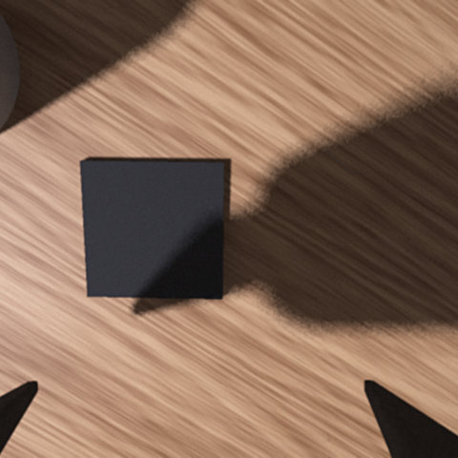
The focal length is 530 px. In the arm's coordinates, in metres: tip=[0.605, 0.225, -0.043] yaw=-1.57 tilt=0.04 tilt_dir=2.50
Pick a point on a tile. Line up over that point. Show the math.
Tile: pixel (153, 228)
Where the gripper would land: (208, 335)
Gap right in the image: about -0.017 m
Gap up in the image: about 0.039 m
Image right, in the arm's axes = (cos(yaw), sin(yaw)) = (cos(-1.57), sin(-1.57)) = (0.001, -1.000)
Image up, in the arm's axes = (-sin(yaw), cos(yaw)) = (1.000, 0.001)
Move = gap right * image right + gap up * image up = -0.017 * (0.001, -1.000) + 0.039 * (1.000, 0.001) = (0.039, 0.017) m
New position = tip + move = (0.605, 0.225) + (0.039, 0.017) = (0.644, 0.242) m
Distance to move = sqrt(0.039^2 + 0.017^2) = 0.043 m
Lined up to begin with (within 0.02 m)? 0.043 >= 0.02, so no
